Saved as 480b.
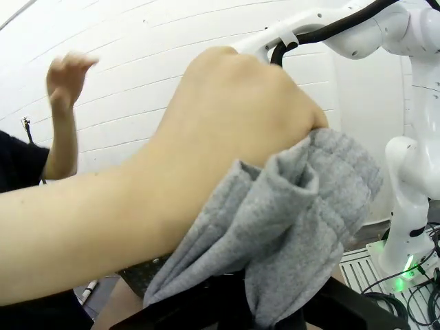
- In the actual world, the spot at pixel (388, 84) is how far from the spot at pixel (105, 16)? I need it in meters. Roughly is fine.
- 2.0 m
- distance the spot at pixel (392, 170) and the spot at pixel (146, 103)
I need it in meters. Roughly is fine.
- 1.5 m
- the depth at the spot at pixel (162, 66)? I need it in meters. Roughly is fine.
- 1.5 m
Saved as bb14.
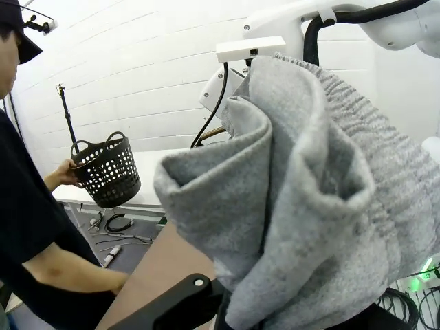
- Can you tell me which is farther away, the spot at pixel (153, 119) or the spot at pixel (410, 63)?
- the spot at pixel (153, 119)
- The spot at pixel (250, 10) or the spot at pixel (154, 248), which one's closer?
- the spot at pixel (154, 248)
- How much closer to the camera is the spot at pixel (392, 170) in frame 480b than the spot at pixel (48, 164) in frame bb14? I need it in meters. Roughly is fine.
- 1.9 m
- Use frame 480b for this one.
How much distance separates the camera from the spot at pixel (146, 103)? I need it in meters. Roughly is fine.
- 1.6 m
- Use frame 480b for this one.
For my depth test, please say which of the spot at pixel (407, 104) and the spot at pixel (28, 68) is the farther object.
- the spot at pixel (28, 68)
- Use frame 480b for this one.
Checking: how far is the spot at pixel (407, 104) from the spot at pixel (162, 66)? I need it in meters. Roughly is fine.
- 1.7 m
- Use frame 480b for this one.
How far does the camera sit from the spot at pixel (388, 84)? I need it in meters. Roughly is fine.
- 1.3 m
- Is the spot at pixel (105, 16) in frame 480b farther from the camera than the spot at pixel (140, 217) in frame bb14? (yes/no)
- no
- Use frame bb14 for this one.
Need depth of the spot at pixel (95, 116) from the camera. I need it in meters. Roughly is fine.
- 1.9 m
